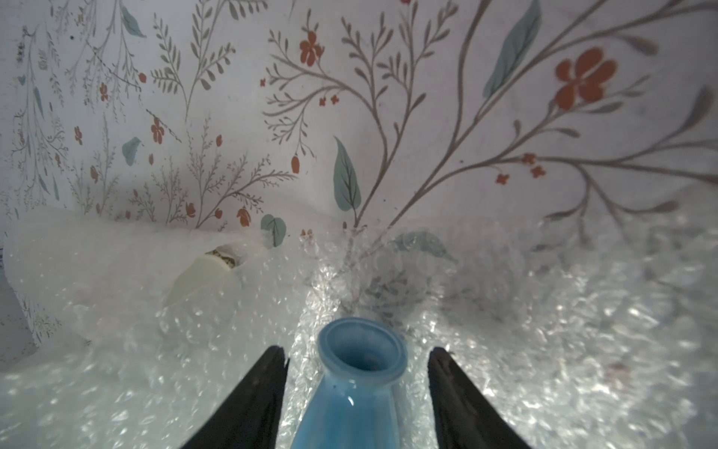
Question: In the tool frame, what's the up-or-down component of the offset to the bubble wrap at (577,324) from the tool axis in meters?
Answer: up: 0.016m

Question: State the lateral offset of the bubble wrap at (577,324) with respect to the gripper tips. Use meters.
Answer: right: 0.079m

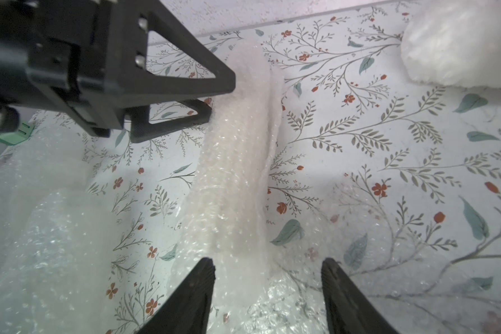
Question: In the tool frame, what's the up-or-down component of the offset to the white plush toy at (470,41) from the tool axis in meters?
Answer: up: 0.102m

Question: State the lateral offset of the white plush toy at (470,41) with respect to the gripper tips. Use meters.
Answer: right: 0.168m

